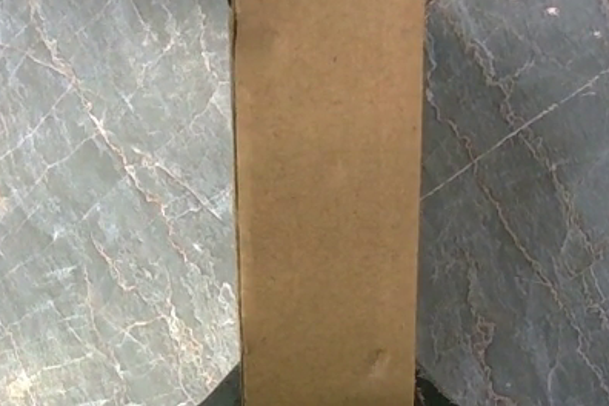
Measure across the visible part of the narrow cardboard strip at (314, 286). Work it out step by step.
True span ≈ 2.4 cm
Edges: (240, 286), (414, 286)
Span in the image = 414 − 240 = 174 px
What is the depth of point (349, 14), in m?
0.08
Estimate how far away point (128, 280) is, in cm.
21.8
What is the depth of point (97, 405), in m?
0.23
